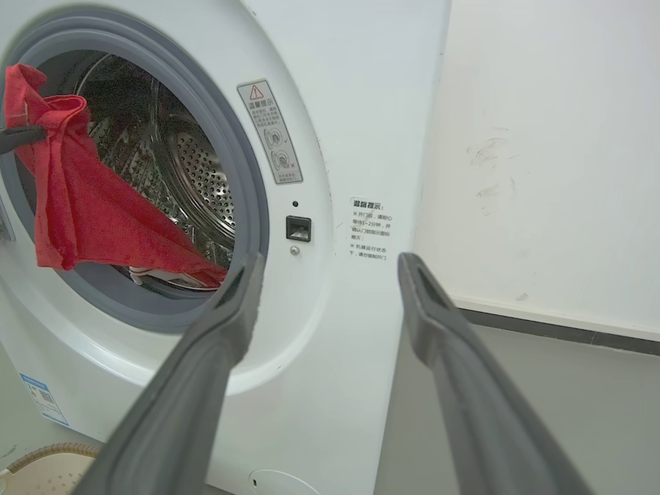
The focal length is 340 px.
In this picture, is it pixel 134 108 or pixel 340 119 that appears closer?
pixel 340 119

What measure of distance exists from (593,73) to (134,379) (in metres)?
0.97

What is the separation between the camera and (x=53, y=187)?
11.02 inches

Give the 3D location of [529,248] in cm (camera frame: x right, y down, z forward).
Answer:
(48.7, 0.2, 82.2)

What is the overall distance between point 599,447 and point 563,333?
313mm

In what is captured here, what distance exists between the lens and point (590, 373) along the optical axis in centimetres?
78.2

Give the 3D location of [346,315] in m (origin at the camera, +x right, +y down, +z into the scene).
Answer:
(0.015, 0.060, 0.299)

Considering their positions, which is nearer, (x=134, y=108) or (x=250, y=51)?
(x=250, y=51)

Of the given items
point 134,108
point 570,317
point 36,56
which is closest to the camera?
point 36,56

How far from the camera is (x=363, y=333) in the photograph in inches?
11.94

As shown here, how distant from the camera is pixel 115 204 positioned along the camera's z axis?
0.33 m

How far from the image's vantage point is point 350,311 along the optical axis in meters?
0.30

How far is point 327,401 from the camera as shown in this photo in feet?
1.17

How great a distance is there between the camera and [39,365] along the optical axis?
0.51 m

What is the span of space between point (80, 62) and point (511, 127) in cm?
77.8

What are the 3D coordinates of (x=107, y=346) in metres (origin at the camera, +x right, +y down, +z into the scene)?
(-0.311, 0.139, 0.460)

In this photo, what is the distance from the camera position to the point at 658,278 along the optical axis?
2.502 feet

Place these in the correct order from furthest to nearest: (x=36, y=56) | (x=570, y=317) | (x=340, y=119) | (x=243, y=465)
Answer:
(x=570, y=317)
(x=243, y=465)
(x=36, y=56)
(x=340, y=119)

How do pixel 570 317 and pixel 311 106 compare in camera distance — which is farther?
pixel 570 317

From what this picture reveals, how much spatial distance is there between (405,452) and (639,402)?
1.788 feet

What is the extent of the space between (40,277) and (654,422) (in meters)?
1.13

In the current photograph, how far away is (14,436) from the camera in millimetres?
592

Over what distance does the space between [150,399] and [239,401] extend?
37.3 cm
